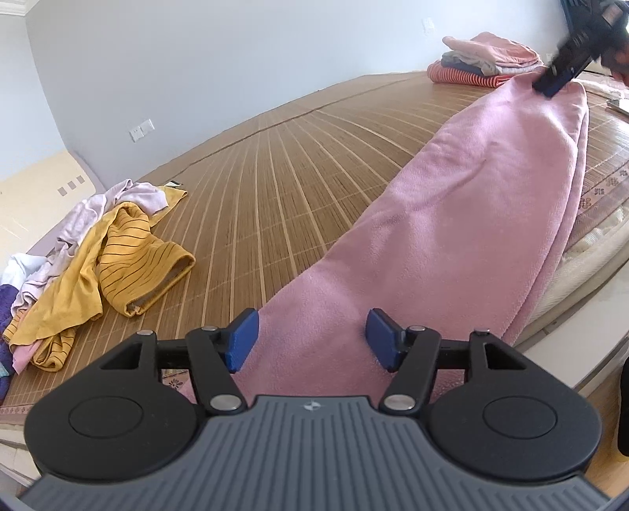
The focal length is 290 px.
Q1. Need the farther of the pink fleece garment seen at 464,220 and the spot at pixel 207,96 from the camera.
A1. the spot at pixel 207,96

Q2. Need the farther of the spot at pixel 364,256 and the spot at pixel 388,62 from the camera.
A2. the spot at pixel 388,62

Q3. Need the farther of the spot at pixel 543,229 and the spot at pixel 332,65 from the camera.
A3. the spot at pixel 332,65

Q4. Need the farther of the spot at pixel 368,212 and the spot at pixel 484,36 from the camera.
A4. the spot at pixel 484,36

